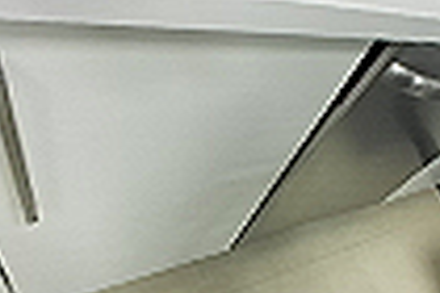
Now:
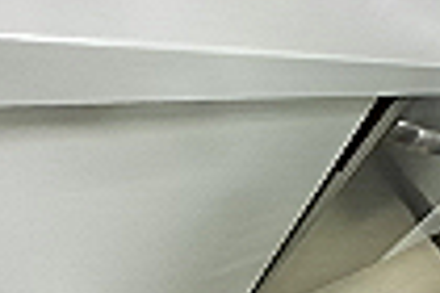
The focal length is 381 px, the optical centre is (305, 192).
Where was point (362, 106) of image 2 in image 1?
[359, 48]
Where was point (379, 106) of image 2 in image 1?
[374, 49]
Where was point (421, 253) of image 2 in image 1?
[425, 199]
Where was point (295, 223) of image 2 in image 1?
[300, 147]
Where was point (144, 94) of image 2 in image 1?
[171, 20]
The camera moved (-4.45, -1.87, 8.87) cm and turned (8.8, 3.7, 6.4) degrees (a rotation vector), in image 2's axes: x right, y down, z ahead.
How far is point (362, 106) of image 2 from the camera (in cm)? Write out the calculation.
Match in image 1: (359, 48)
Lens distortion: small
With the camera's turn undone = (359, 48) rotated by (-8.8, -3.7, -6.4) degrees = (320, 109)
Shift in x = 320 - 362 = -42 px
Pixels from centre = 320 - 305 = 15 px
Depth = (focal length × move right - pixels from centre × move ahead) / shift = (381 × (-4.45) - 15 × 8.87) / (-42) = (-1695.45 - 133.05) / (-42) = -1828.5 / (-42) = 43.5 cm
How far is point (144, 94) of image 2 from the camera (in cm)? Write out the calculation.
Match in image 1: (171, 20)
Lens distortion: small
With the camera's turn undone = (171, 20) rotated by (-8.8, -3.7, -6.4) degrees = (136, 99)
Shift in x = 136 - 144 = -8 px, too small to triangulate
Estimated depth ≈ 23.6 cm
